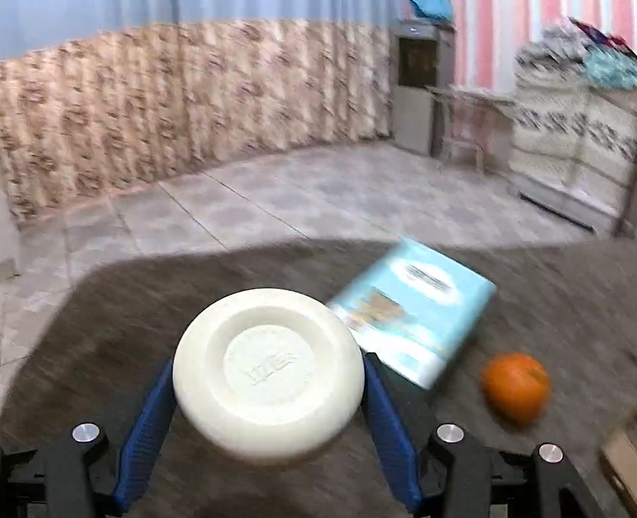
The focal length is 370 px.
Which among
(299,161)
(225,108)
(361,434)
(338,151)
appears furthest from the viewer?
(338,151)

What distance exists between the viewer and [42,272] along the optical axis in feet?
3.905

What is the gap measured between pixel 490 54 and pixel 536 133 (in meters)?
0.873

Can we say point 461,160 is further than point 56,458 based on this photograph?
Yes

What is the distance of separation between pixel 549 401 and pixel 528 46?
207.5cm

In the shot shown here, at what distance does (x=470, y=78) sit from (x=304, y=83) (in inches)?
49.36

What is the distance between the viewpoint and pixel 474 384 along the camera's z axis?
22.4cm

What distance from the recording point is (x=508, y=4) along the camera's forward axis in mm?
1828

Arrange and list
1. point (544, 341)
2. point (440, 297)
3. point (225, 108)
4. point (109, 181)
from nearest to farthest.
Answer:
point (440, 297) < point (544, 341) < point (109, 181) < point (225, 108)

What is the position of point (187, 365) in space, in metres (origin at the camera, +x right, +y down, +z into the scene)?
(-0.037, 0.030, 0.096)

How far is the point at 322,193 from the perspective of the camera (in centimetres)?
188.6

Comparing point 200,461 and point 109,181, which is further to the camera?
point 109,181

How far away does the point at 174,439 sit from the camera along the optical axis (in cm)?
17.9

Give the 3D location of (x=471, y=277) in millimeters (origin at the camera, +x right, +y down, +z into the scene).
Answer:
(108, 12, 242)

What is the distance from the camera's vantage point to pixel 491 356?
243mm

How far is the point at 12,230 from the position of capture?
1201 millimetres

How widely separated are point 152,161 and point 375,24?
1926 millimetres

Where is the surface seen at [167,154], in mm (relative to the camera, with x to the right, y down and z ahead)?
(-879, -631, 1986)

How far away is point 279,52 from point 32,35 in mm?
1528

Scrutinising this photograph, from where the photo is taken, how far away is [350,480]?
169 millimetres

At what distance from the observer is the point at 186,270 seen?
0.307 meters

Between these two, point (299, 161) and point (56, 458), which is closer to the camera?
point (56, 458)

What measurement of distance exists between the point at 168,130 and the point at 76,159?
1.852ft
